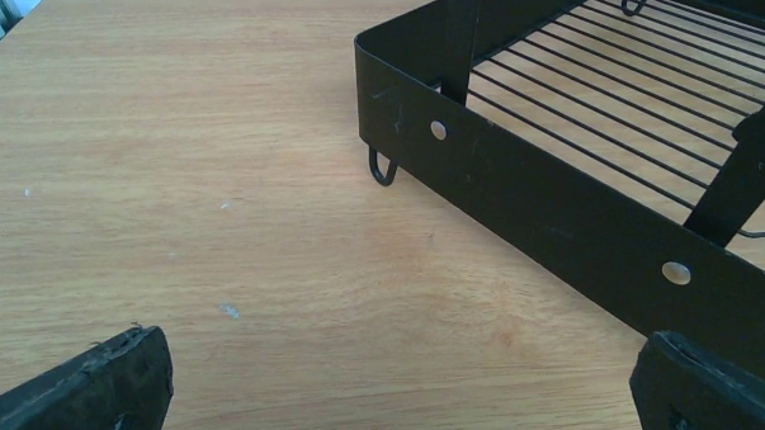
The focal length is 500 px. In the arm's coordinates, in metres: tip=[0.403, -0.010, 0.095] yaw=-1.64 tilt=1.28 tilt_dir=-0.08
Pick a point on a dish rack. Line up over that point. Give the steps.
Dish rack: pixel (600, 98)
Going straight down, the gripper lands: below the picture
Gap right in the picture ~ 0.125 m
Gap up in the picture ~ 0.219 m
Picture right, in the arm's axes = (cos(yaw), sin(yaw)) = (cos(-1.64), sin(-1.64)) = (-0.069, -0.998)
Picture up, in the arm's axes = (-sin(yaw), cos(yaw)) = (0.998, -0.069)
Move = gap right * picture right + gap up * picture up = 0.125 * (-0.069, -0.998) + 0.219 * (0.998, -0.069) = (0.210, -0.140) m
New position = tip + move = (0.403, -0.010) + (0.210, -0.140) = (0.613, -0.150) m
Length of the move = sqrt(0.210**2 + (-0.140)**2) = 0.252 m
Lined up to begin with (within 0.02 m)? 0.252 >= 0.02, so no
